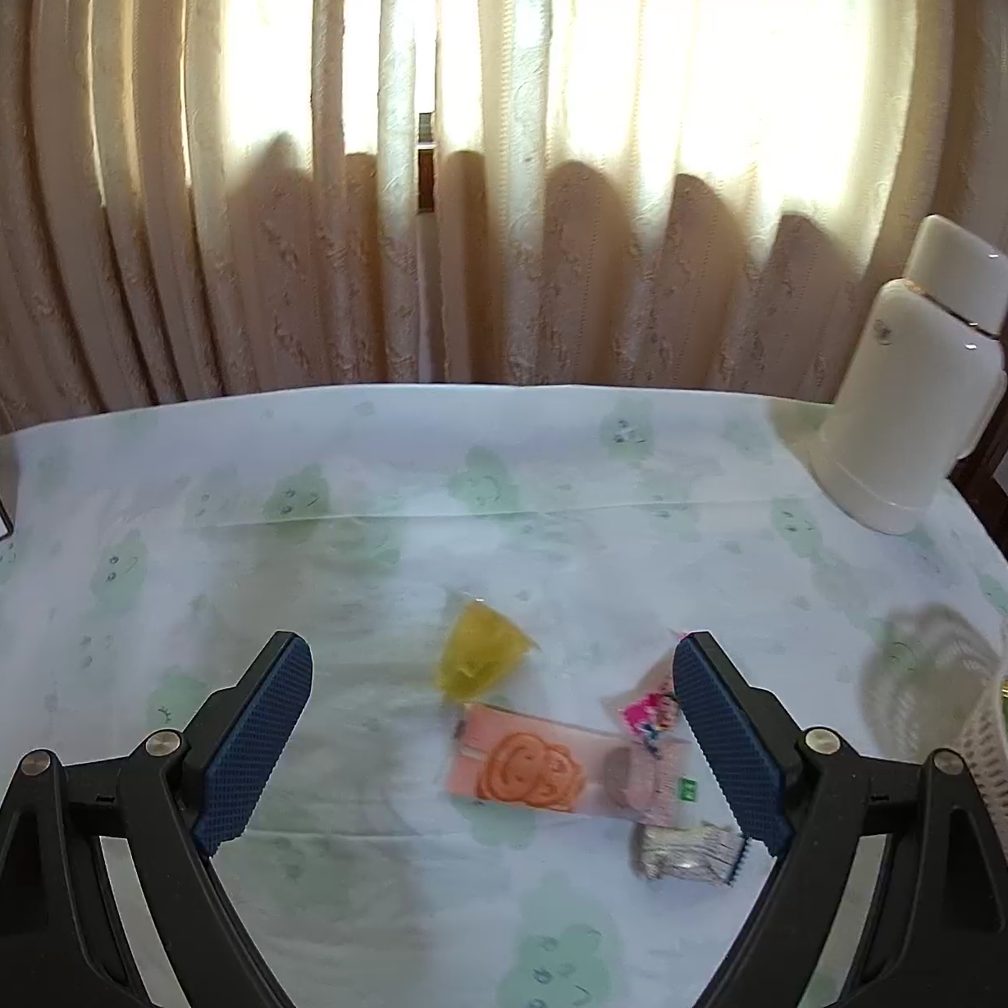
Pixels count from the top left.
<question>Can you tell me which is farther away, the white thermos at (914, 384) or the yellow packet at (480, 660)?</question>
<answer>That would be the white thermos.</answer>
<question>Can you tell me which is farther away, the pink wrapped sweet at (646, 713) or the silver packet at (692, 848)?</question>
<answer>That would be the pink wrapped sweet.</answer>
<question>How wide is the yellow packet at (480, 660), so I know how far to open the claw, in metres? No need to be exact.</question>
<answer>Around 0.03 m, I'd say.</answer>
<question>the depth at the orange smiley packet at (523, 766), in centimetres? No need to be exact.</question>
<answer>Depth: 20 cm.</answer>
